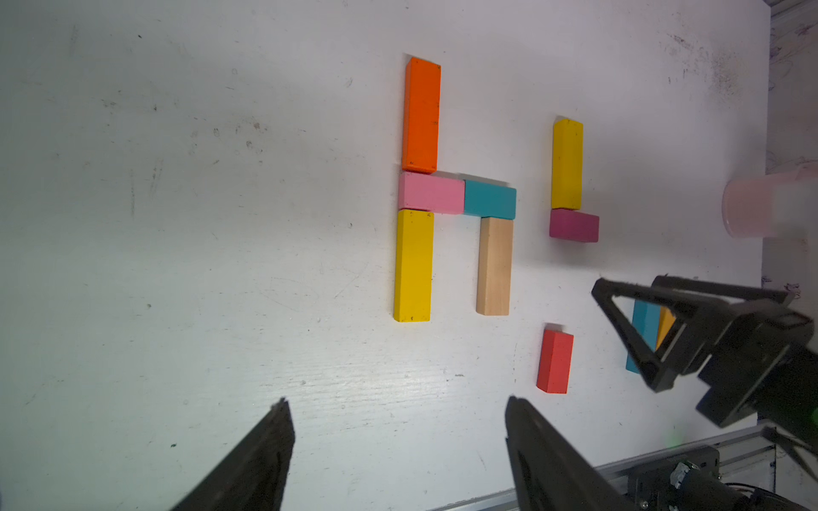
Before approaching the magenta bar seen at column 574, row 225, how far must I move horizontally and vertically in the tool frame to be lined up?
Move the gripper 182 mm right and 28 mm down.
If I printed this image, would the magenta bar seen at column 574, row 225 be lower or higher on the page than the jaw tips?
The magenta bar seen at column 574, row 225 is higher in the image.
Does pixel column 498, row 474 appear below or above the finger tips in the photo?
In the photo, pixel column 498, row 474 is below the finger tips.
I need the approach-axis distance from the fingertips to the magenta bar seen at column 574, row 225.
The magenta bar seen at column 574, row 225: 225 mm.
